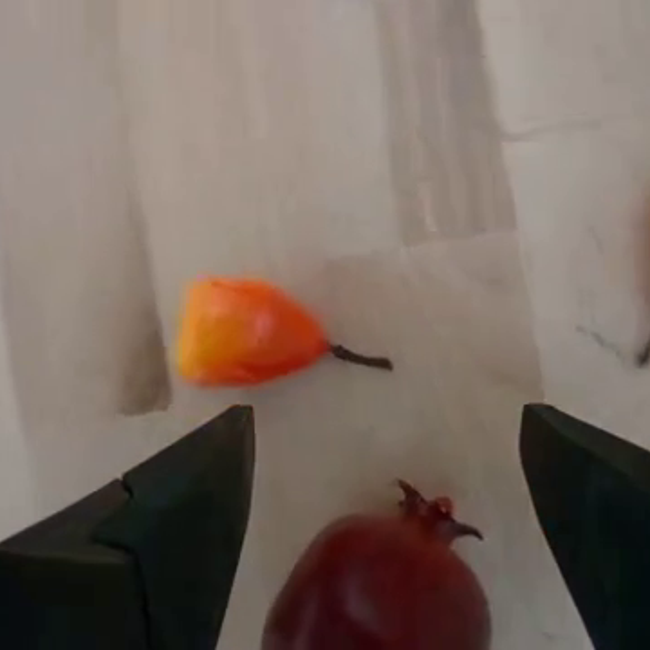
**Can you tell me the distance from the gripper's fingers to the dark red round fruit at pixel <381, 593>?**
32 millimeters.

